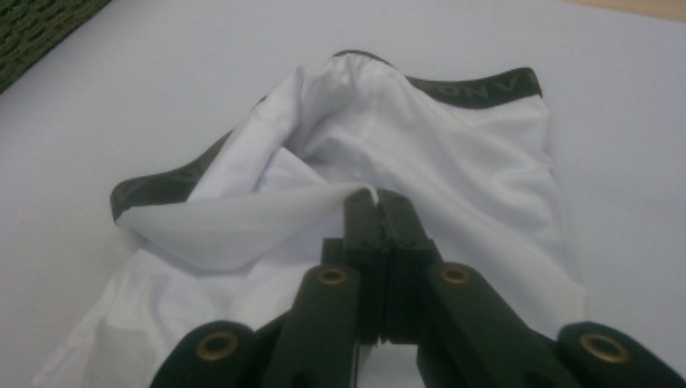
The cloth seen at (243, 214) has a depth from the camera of 7 inches.
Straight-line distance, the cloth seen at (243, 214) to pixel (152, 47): 9 inches.
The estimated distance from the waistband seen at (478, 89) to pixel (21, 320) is 13 inches.
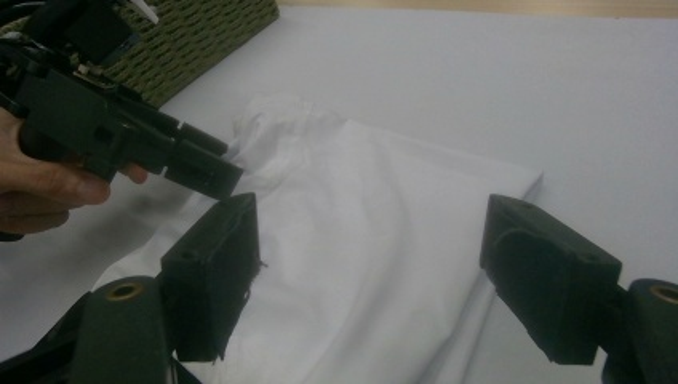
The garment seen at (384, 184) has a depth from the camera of 10 inches.
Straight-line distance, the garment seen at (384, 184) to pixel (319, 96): 5 inches.
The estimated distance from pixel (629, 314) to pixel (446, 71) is 12 inches.
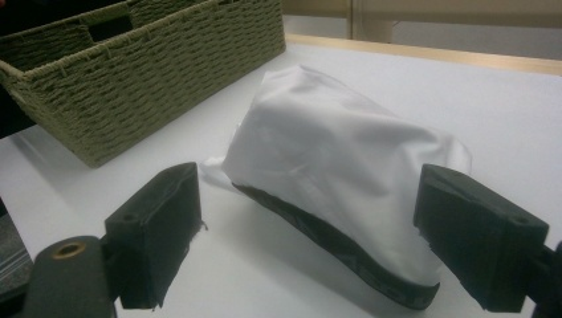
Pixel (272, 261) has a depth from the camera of 8 inches.
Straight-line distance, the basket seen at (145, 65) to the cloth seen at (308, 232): 11 inches.
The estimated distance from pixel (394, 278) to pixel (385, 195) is 2 inches.
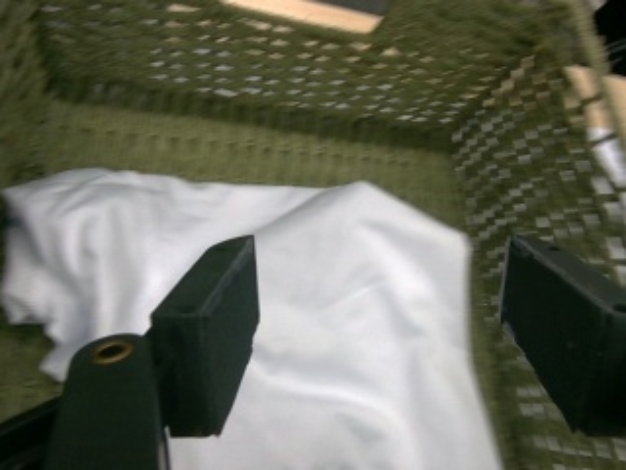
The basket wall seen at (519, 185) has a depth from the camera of 9 inches.
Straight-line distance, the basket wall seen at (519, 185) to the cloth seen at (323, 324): 5 inches.
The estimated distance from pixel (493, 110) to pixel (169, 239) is 8 inches.
